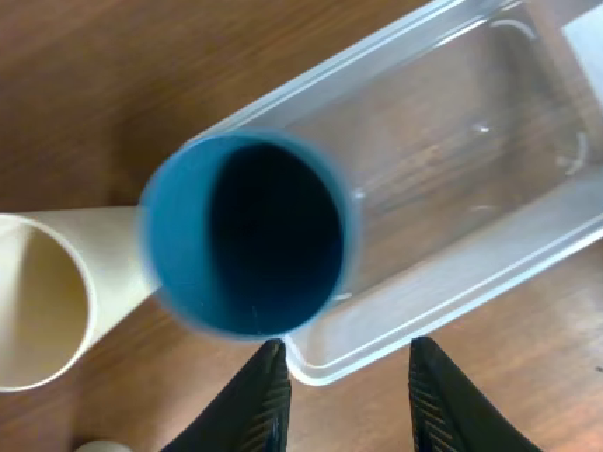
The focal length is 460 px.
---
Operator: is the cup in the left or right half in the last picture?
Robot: left
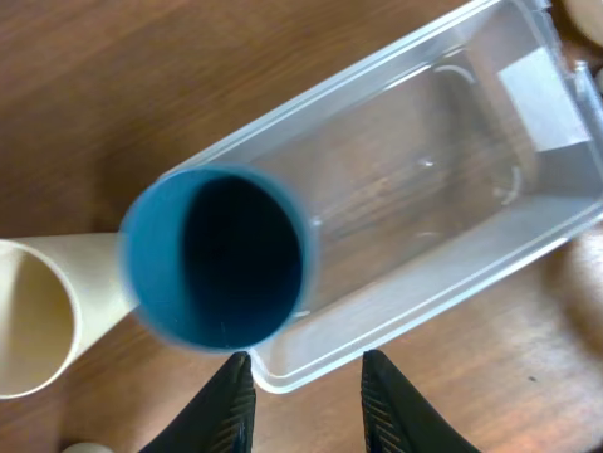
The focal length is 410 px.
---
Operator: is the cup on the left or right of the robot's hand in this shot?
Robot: left
